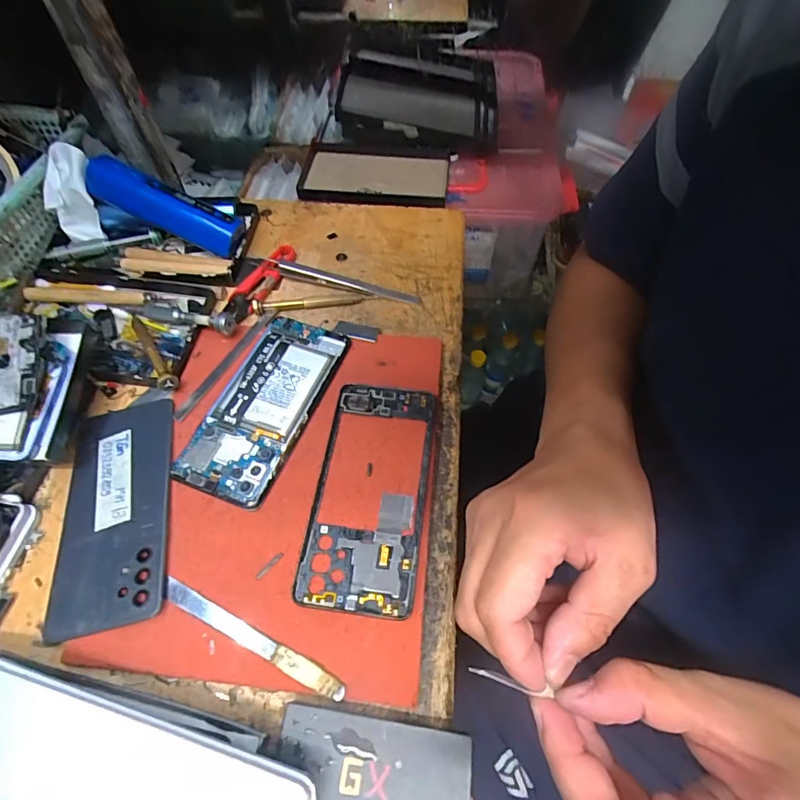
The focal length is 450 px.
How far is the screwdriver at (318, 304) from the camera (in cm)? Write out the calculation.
Opposite edges: (251, 304), (371, 298)
Real size across the view ≈ 10.7 cm
Size in pixels = √((371 − 251)² + (304 − 298)²) = 120 px
Distance = focal length × real size ÷ size in pixels = 450 × 10.7 ÷ 120 = 40.1 cm
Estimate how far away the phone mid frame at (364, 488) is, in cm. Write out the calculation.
Opposite edges: (379, 386), (349, 613)
Real size across the view ≈ 15.5 cm
Size in pixels = √((379 − 349)² + (613 − 386)²) = 229 px
Distance = focal length × real size ÷ size in pixels = 450 × 15.5 ÷ 229 = 30.5 cm
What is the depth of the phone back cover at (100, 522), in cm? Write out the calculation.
Opposite edges: (143, 403), (100, 633)
Real size across the view ≈ 15.5 cm
Size in pixels = √((143 − 100)² + (633 − 403)²) = 234 px
Distance = focal length × real size ÷ size in pixels = 450 × 15.5 ÷ 234 = 29.8 cm
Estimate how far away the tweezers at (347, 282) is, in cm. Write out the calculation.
Opposite edges: (274, 266), (420, 300)
Real size across the view ≈ 13.6 cm
Size in pixels = √((420 − 274)² + (300 − 266)²) = 150 px
Distance = focal length × real size ÷ size in pixels = 450 × 13.6 ÷ 150 = 40.8 cm
